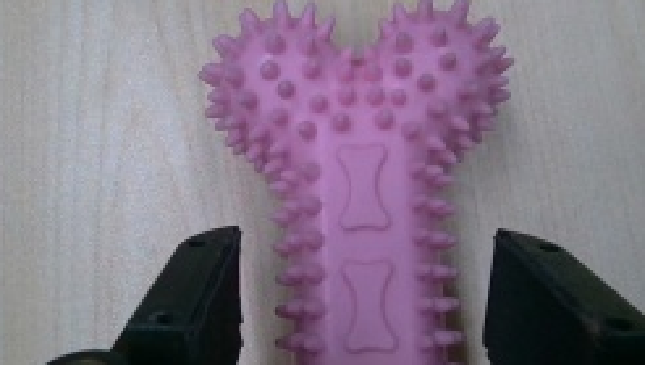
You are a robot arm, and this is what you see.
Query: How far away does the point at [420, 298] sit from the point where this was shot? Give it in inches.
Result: 3.9 in
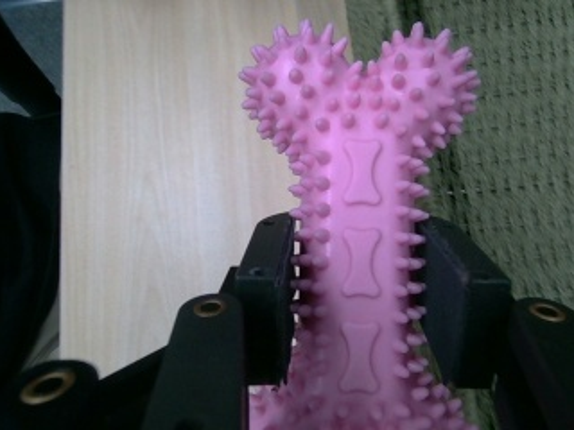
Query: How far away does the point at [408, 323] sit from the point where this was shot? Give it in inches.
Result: 2.9 in
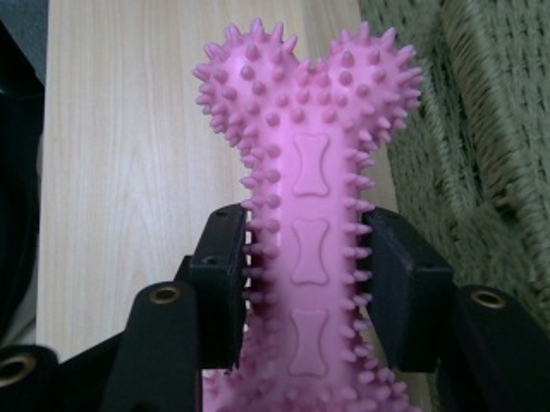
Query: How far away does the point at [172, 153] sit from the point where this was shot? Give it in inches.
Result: 10.2 in
